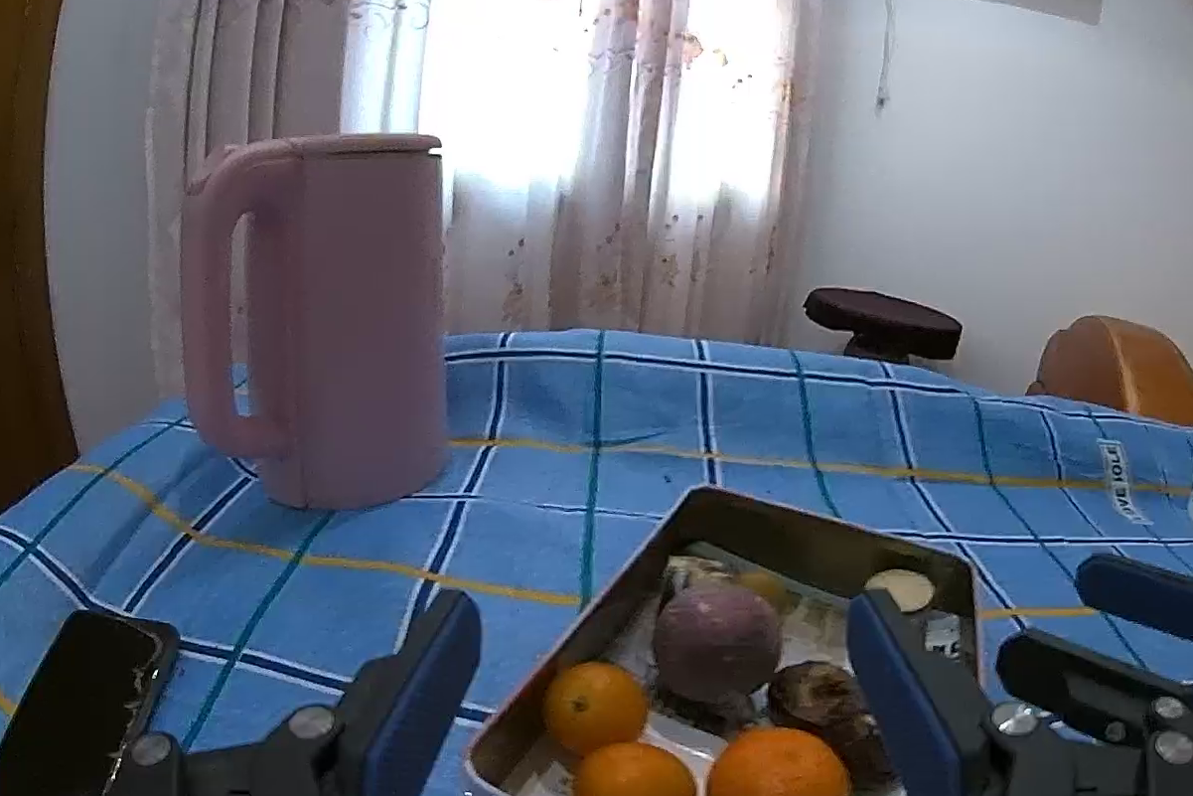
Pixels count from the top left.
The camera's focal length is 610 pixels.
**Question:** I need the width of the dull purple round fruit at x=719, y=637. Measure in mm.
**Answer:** 48 millimeters

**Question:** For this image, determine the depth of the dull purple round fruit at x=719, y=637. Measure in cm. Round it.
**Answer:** 21 centimeters

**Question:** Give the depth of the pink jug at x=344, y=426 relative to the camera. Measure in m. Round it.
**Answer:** 0.31 meters

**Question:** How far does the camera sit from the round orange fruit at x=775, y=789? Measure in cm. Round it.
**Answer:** 16 centimeters

